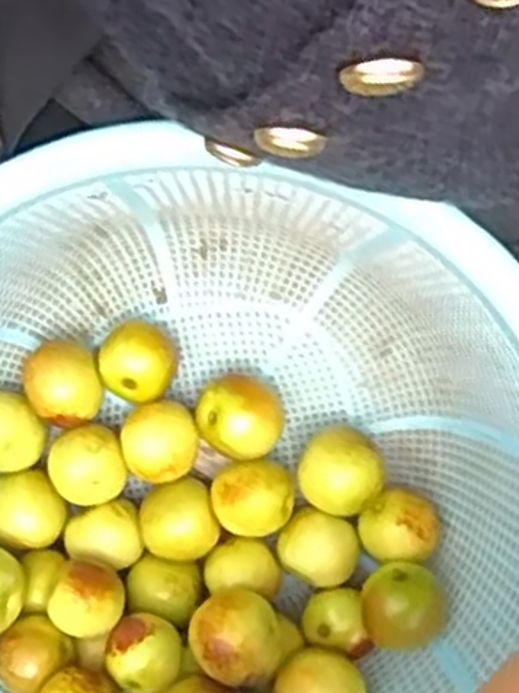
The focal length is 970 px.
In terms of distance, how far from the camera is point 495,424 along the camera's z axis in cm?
36.8

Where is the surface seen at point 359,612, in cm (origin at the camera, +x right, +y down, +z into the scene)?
(4.1, 11.0, 40.0)

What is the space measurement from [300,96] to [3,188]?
133 mm

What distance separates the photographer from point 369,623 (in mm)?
383

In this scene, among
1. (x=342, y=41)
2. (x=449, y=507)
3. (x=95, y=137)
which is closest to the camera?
(x=342, y=41)

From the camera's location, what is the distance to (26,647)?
37.5 centimetres

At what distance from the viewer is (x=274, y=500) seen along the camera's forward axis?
391 millimetres

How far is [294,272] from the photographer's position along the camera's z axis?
0.407 meters

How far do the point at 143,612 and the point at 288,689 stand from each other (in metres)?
0.066

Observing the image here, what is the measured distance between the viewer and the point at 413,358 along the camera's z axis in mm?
404

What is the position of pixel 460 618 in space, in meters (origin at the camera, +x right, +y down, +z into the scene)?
(0.078, 0.107, 0.384)

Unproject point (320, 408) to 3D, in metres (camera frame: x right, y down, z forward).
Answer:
(0.026, 0.027, 0.420)

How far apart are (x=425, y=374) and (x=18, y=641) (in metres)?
0.197

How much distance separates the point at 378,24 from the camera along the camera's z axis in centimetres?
19.7

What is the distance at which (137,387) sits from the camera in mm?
389

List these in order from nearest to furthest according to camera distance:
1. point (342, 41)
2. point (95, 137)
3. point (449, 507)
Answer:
point (342, 41)
point (95, 137)
point (449, 507)

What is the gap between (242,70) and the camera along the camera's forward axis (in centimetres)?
22.6

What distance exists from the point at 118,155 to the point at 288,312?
120 mm

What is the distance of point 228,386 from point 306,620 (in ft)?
0.347

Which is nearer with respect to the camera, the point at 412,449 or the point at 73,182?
the point at 73,182

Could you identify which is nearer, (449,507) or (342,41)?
(342,41)

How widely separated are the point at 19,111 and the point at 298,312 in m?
0.150

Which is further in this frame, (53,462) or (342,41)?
(53,462)
